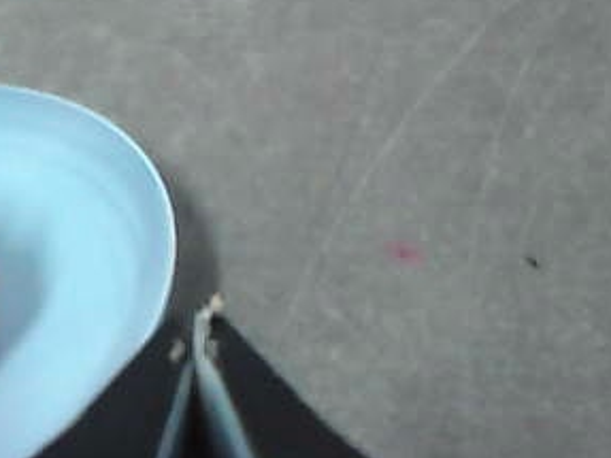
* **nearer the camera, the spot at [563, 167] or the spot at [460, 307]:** the spot at [460, 307]
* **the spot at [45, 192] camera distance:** 32.1 cm
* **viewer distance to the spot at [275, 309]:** 28.6 cm
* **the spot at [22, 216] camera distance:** 31.6 cm
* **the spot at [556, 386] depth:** 26.2 cm
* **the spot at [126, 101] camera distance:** 36.9 cm
